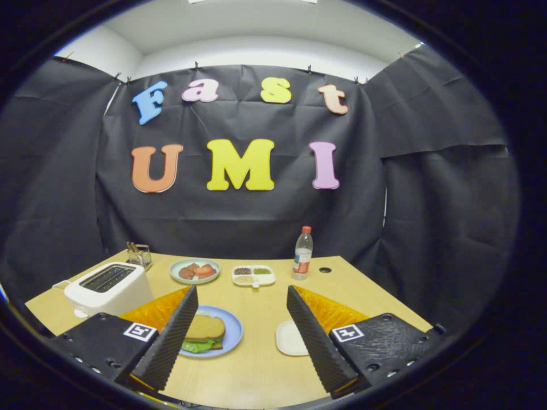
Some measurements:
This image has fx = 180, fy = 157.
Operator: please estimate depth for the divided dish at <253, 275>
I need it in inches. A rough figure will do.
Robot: 25
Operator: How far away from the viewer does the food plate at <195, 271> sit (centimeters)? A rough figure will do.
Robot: 60
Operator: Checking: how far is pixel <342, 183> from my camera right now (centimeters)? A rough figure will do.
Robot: 103
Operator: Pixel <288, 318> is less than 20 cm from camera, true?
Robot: no
